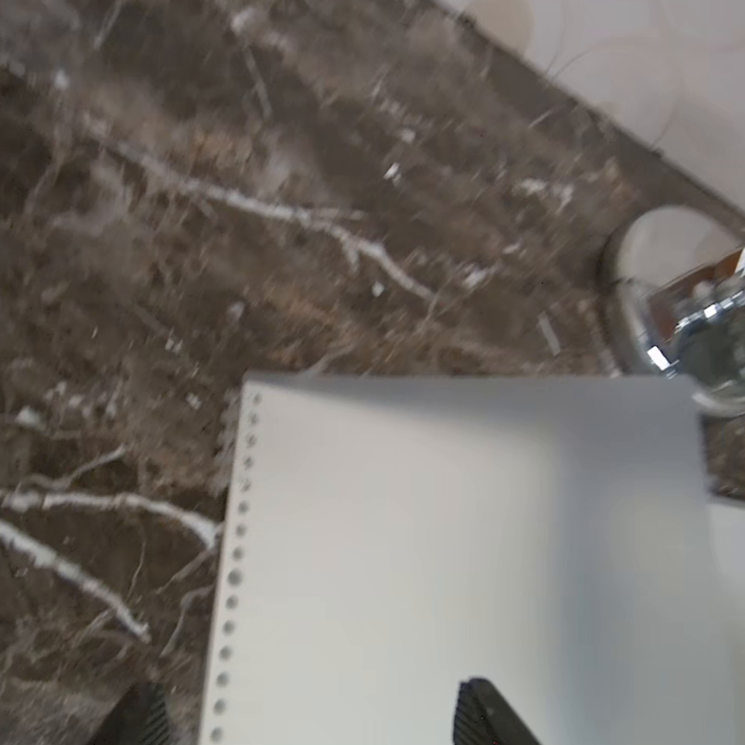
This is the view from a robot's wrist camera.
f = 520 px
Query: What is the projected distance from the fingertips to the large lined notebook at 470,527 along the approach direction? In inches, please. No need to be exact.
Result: 6 inches from the fingertips.
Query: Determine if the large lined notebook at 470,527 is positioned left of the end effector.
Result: no
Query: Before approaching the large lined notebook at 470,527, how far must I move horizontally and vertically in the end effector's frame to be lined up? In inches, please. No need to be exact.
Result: Move the gripper 3 inches to the right and 3 inches down.
